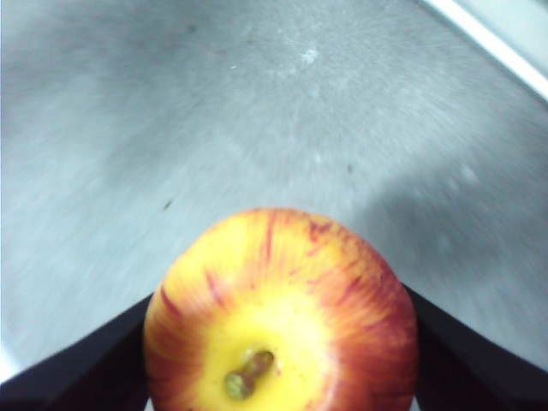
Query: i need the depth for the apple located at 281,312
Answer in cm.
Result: Estimated at 8.0 cm.
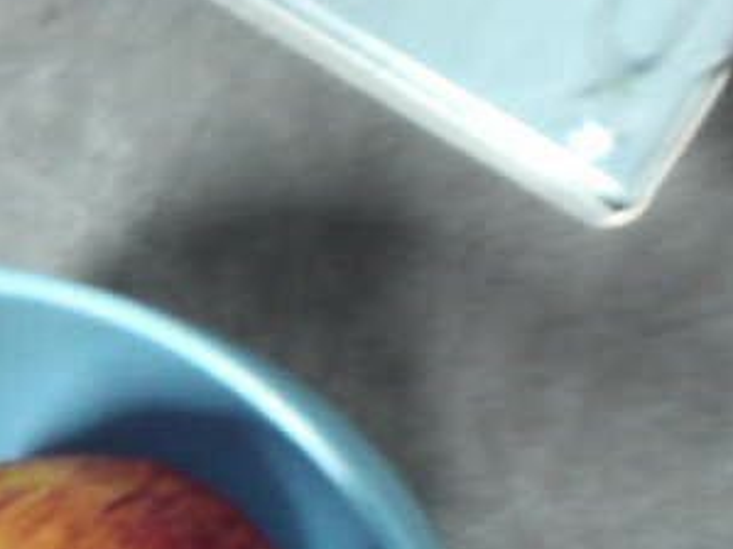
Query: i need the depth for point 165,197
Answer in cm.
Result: Estimated at 18.1 cm.
